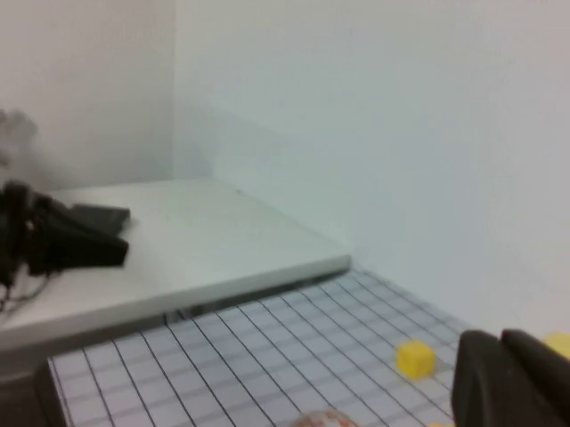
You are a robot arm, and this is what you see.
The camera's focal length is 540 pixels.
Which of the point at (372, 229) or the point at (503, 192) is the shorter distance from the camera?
The point at (503, 192).

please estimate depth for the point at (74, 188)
138.3 centimeters.

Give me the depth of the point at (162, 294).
85.3 centimeters.

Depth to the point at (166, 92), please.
144.2 centimeters.

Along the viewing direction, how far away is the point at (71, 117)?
131.7 centimeters.

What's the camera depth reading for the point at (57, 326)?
77.0 centimeters.

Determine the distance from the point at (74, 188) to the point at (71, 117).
18.1 centimeters.

